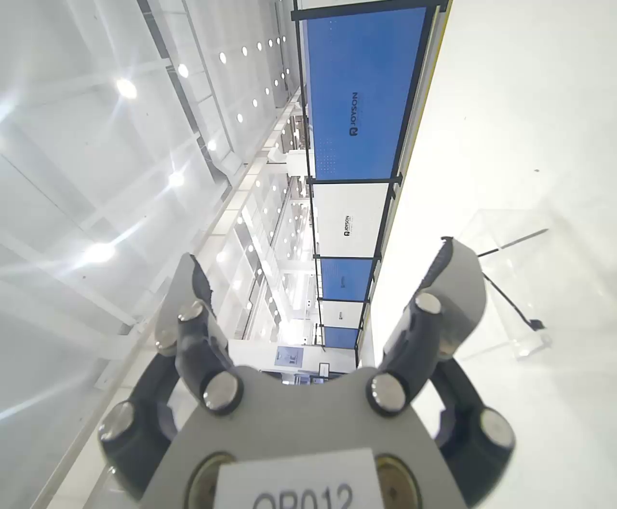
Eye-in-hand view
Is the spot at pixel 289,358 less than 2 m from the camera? No
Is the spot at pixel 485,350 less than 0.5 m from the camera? Yes
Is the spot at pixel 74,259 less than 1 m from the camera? No
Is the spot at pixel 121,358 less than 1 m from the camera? No
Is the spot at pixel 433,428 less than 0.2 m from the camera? No
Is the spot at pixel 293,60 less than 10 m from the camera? Yes
